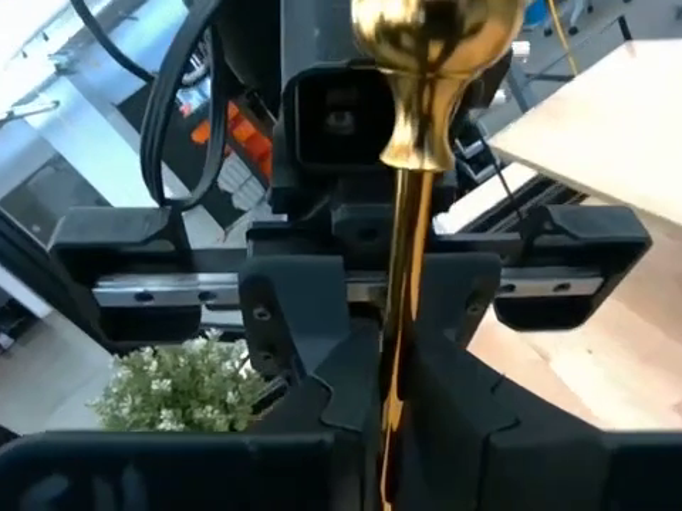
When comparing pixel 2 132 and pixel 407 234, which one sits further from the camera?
pixel 2 132

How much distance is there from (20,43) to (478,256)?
17.712 feet

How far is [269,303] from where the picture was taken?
5.34 inches

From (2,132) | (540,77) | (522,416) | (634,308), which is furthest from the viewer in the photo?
(2,132)

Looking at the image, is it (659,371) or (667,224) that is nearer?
(667,224)

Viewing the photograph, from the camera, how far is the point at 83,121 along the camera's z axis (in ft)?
15.265

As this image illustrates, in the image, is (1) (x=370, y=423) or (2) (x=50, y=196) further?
(2) (x=50, y=196)

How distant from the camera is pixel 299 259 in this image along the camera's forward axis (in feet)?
0.430

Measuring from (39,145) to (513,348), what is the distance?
5341 mm

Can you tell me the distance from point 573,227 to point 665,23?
11.103 ft

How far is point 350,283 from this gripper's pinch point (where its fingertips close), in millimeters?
34

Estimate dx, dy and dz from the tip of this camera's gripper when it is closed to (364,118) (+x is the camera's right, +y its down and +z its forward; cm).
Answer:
(-0.4, -6.0, 2.7)

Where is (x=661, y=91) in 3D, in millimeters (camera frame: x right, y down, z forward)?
(292, -149, 412)

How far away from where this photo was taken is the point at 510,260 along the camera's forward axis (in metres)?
0.155

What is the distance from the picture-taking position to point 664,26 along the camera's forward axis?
8.695ft

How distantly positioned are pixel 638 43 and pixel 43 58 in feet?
17.593

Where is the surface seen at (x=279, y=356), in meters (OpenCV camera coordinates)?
(-0.020, 0.033, 0.150)

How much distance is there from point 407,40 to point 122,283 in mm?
113

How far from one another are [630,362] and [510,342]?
12.2 cm

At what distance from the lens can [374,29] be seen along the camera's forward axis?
0.250 feet

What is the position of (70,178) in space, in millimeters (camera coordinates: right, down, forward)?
(-2798, -800, 4726)

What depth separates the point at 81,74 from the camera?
458.2 centimetres

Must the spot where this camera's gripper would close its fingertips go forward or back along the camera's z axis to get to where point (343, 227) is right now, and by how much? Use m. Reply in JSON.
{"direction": "forward", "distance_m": 0.033}

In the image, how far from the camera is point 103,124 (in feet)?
15.446

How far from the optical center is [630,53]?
1.671ft

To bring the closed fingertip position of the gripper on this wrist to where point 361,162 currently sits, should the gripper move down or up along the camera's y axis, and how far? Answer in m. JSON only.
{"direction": "up", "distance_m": 0.048}

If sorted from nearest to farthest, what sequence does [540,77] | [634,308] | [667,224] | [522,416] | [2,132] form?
[522,416]
[667,224]
[634,308]
[540,77]
[2,132]
